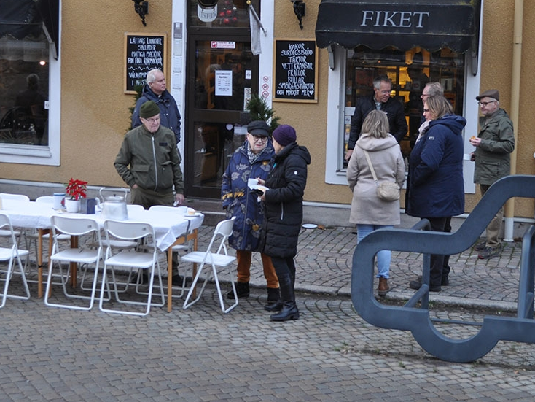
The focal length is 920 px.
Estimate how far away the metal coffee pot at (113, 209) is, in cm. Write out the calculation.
Edge pixels: (102, 208), (127, 208)
Actual span ≈ 22.0 cm
Apparent span = 127 - 102 = 25 px
Distance from the camera = focal length * actual span / apparent span = 920 * 22.0 / 25 = 809.6 cm
